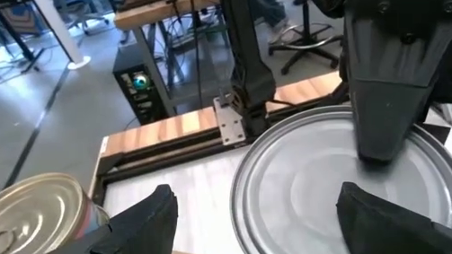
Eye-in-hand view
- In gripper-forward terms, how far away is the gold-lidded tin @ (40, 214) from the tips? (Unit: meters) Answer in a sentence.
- Counting only the direction the gripper points, the gold-lidded tin @ (40, 214) is ahead of the jaw tips by 0.064 meters.
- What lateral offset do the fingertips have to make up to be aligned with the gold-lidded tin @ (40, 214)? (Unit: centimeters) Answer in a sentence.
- With respect to the gripper tips, the lateral displacement of the gold-lidded tin @ (40, 214) is 13.3 centimeters left.
